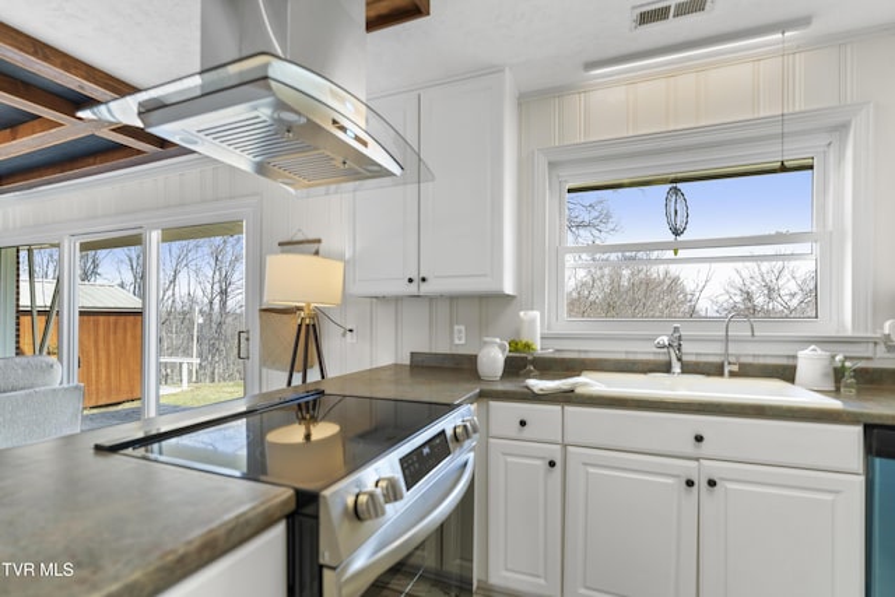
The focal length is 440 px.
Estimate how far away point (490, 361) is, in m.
1.976
